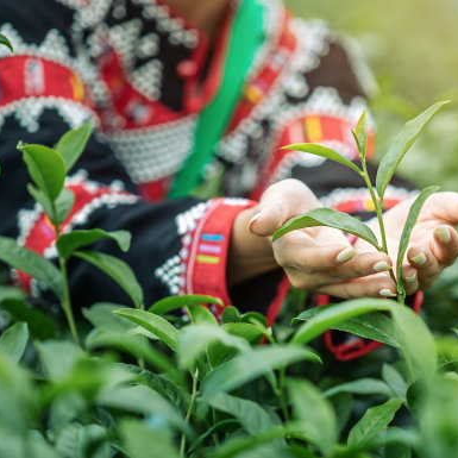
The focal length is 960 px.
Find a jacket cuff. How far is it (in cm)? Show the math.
Location: (212, 249)
Edge pixels: (213, 311), (224, 199)
Span in the image = √((224 − 213)² + (311 − 199)²) = 113 px
Real span ≈ 10.5 cm
Depth = focal length × real span ÷ span in the image = 960 × 10.5 ÷ 113 = 89.2 cm
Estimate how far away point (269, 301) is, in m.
0.906
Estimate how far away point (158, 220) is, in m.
0.935
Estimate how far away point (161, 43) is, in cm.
119.1
